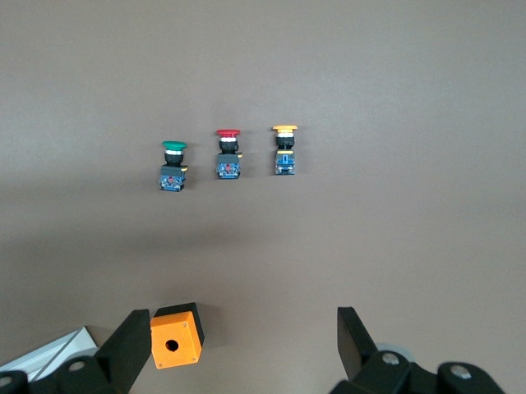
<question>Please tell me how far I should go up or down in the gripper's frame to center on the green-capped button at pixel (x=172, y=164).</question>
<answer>Up by 2.9 inches</answer>
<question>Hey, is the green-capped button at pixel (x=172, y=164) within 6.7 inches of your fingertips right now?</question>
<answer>No</answer>
